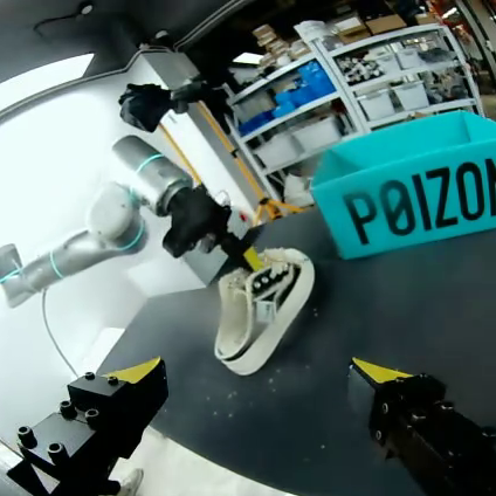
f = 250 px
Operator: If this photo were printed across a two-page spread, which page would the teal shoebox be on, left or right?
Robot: right
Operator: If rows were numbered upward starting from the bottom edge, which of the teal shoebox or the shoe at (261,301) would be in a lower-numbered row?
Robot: the shoe
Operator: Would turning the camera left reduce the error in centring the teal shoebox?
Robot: no
